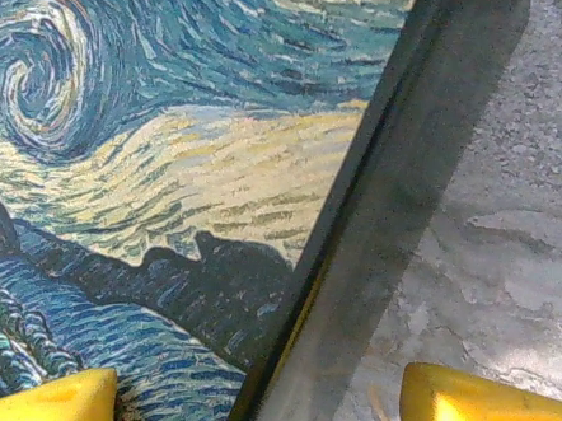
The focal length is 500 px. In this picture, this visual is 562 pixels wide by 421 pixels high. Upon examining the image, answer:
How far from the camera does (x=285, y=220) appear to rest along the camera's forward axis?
7.3 centimetres

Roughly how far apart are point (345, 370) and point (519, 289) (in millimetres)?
58

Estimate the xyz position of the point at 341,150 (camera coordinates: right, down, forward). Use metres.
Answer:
(0.008, -0.008, 0.069)

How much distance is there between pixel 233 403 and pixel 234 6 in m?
0.061

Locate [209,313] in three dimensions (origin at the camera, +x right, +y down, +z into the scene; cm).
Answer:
(-1.1, 1.6, 7.8)

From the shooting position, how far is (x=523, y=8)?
0.141 meters

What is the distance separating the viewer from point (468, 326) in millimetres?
145

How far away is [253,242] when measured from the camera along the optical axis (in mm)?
76

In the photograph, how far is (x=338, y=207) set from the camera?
71 millimetres

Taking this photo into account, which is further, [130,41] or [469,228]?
[469,228]

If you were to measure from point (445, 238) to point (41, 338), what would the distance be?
0.111 metres

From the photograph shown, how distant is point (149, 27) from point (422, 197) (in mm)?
98

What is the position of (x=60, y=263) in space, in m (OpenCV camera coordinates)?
(-0.043, 0.010, 0.095)

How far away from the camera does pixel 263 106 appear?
74mm

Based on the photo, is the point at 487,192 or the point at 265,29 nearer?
the point at 265,29

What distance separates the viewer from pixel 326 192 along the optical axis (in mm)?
71

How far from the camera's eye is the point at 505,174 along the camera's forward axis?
142 mm

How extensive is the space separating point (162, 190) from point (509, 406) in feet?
0.208

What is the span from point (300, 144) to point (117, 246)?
0.130ft

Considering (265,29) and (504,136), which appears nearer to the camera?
(265,29)

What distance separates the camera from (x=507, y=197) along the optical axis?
14.1cm
